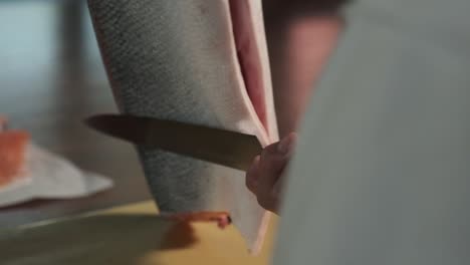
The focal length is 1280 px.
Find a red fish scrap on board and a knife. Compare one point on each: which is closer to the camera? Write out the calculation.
Red fish scrap on board: pixel (203, 218), depth ~ 135.5 cm
Knife: pixel (182, 139), depth ~ 120.8 cm
Depths: 120.8 < 135.5
Closer: knife
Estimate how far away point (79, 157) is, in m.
1.736
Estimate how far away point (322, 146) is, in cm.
70.3
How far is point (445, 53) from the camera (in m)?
0.684
